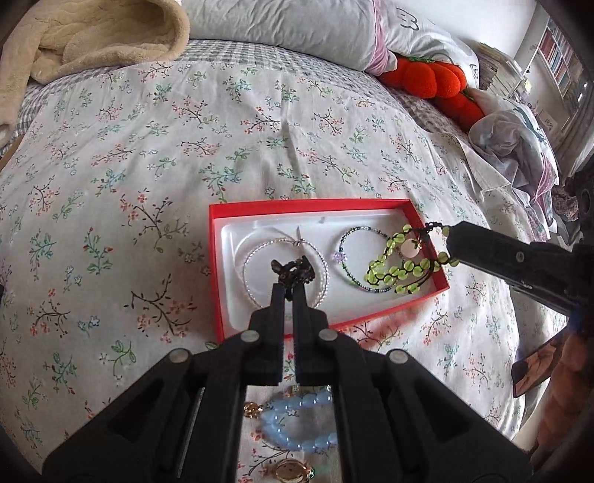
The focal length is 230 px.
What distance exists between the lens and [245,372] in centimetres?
6.5

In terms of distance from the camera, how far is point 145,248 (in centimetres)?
16.8

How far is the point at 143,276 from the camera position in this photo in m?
0.156

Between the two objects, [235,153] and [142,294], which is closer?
[142,294]

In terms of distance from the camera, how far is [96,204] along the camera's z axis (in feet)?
0.559

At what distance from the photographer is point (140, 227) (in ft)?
0.581

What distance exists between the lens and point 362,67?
514 mm

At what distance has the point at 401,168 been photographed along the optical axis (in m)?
0.350

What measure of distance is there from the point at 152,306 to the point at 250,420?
114 millimetres

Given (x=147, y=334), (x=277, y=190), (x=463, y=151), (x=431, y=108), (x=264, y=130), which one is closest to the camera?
(x=147, y=334)

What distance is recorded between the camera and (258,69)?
0.315 meters

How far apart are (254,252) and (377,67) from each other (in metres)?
0.709

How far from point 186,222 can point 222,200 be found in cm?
4.1

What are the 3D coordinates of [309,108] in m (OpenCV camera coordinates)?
(0.037, -0.205, 0.333)

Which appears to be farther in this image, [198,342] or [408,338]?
[408,338]

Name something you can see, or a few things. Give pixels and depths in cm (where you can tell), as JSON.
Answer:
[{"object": "dark multicolour bead bracelet", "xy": [347, 237]}, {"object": "green bead bracelet", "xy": [401, 268]}, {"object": "beige blanket", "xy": [92, 40]}, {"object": "light blue bead bracelet", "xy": [297, 420]}, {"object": "orange plush", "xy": [434, 80], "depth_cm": 49.7}, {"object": "gold watch", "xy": [291, 470]}]

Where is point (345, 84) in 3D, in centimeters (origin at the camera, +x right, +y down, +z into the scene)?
(12.3, -31.5, 39.7)

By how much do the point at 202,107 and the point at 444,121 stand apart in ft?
2.241
